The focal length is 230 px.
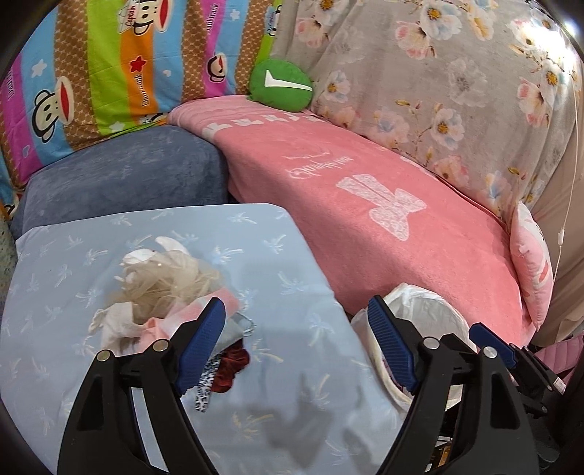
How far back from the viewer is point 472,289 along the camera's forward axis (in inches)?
14.89

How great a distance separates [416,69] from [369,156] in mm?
479

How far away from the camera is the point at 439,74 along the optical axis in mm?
583

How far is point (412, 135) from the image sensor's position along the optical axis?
82.5 cm

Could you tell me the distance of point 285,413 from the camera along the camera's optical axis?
0.20 m

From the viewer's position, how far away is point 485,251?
1.650 ft

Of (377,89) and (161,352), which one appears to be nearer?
(161,352)

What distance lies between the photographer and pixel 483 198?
0.72 metres

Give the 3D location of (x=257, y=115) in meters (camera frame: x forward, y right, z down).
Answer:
(0.816, -0.161, -0.506)

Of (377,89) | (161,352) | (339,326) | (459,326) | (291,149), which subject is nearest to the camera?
(161,352)

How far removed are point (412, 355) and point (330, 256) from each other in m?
0.45

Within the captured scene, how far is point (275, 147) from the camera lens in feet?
2.00

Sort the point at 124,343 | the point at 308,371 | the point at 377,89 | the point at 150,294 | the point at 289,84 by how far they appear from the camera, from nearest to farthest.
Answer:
the point at 124,343
the point at 150,294
the point at 308,371
the point at 377,89
the point at 289,84

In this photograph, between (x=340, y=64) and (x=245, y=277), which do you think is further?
(x=340, y=64)

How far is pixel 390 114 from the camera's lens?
840 mm

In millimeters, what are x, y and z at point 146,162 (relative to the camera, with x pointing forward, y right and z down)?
(526, -446, -224)

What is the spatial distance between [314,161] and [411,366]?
23.68 inches

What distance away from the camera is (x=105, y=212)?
16.26 inches

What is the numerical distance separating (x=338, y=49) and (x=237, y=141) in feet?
2.47

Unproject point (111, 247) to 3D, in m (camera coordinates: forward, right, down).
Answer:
(0.294, -0.325, 0.016)

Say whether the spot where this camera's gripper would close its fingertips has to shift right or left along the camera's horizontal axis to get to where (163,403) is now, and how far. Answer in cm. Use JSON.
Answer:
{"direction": "left", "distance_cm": 4.0}

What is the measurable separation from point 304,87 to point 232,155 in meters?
0.71

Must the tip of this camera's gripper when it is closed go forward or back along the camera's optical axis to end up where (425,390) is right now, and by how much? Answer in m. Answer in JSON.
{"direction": "back", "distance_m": 0.081}

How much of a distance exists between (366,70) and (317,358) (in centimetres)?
109.5

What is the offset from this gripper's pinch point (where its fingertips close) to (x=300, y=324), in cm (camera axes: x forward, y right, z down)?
(16.9, 0.5, 8.5)

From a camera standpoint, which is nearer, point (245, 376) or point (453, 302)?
point (245, 376)

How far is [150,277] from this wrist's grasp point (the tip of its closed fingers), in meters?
0.18
